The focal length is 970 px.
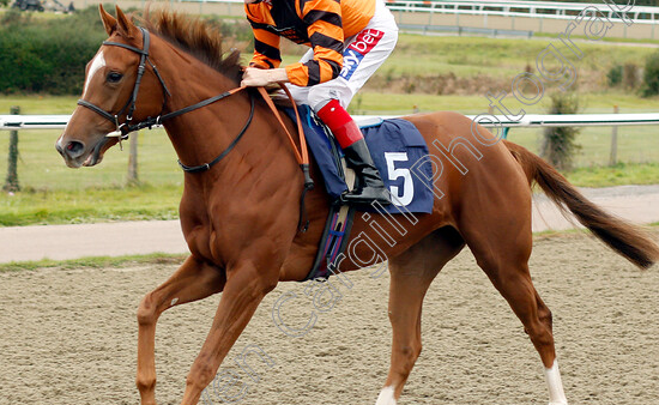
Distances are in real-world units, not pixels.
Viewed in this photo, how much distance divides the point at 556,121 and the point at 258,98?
493cm

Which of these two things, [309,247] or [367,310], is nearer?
[309,247]

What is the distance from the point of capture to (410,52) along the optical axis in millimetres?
27405

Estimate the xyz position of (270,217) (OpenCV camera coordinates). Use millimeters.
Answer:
(-221, 56, 3590)

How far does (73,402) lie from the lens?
13.6 feet

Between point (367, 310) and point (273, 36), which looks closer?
point (273, 36)

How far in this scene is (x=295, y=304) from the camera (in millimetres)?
5904

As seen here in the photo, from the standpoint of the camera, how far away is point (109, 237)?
7.51 meters

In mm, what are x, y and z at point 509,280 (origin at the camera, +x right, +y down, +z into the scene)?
(756, 329, 4095)

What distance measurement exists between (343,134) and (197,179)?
2.10ft

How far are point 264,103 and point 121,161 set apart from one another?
8656 mm

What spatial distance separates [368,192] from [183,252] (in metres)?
3.52

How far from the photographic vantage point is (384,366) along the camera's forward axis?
15.7ft

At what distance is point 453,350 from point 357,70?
1730mm

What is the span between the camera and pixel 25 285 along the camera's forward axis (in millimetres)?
6139

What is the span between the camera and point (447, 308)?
19.3ft

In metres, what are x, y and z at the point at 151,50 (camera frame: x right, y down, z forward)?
(-0.65, -0.55, 3.48)

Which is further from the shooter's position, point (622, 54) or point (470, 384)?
point (622, 54)

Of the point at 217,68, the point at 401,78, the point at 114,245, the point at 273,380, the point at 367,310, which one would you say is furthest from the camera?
the point at 401,78

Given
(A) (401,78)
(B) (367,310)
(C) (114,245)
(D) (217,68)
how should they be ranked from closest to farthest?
(D) (217,68) → (B) (367,310) → (C) (114,245) → (A) (401,78)

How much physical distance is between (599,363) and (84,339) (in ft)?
8.69

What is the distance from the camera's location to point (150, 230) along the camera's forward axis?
7806 millimetres

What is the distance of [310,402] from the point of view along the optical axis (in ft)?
14.1
